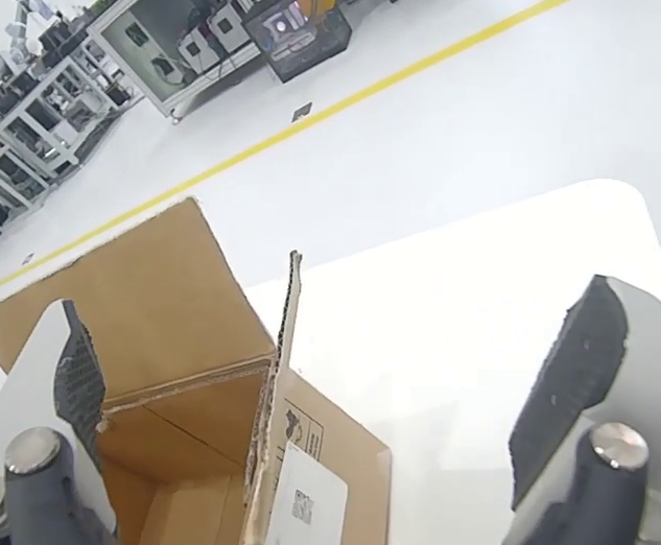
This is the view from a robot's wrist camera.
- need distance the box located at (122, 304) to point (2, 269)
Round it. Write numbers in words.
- four hundred forty-seven centimetres
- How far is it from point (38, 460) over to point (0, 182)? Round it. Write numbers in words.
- five hundred forty-three centimetres
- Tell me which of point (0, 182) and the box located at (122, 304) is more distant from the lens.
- point (0, 182)
